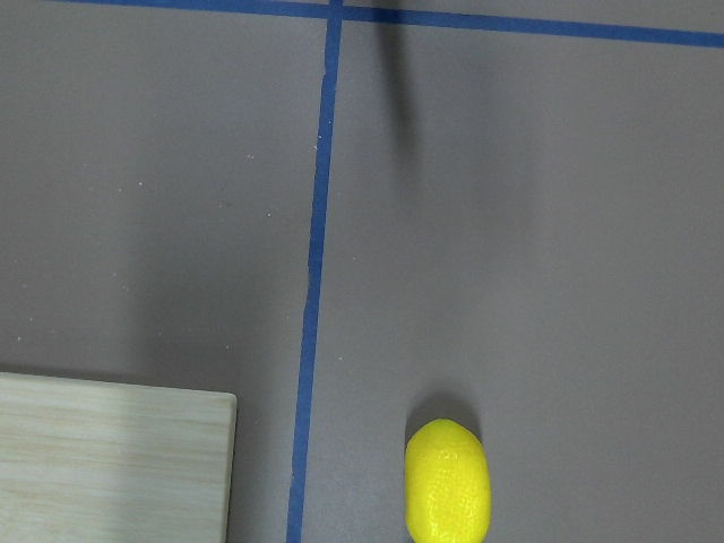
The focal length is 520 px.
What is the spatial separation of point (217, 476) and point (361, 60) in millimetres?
301

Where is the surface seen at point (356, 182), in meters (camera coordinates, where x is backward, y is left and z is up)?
(-0.365, 0.005, 0.061)

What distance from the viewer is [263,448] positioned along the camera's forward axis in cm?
35.9

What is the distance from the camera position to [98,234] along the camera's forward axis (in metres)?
0.364

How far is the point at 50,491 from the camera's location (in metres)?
0.347

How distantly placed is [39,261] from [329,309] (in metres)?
0.205

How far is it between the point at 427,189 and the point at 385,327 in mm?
100

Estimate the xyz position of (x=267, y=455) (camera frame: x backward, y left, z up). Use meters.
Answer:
(-0.359, 0.066, -0.128)

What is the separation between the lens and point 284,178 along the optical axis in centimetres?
36.5

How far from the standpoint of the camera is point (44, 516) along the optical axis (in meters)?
0.347

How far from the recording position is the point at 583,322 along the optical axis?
362 mm

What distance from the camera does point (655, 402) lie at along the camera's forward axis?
1.181ft

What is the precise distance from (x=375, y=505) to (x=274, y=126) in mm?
271

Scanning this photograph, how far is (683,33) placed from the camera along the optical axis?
367 mm

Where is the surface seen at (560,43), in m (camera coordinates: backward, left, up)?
(-0.368, -0.139, 0.159)

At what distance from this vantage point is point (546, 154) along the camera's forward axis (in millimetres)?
365

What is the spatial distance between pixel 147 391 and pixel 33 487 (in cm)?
9.9

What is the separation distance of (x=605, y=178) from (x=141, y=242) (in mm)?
326
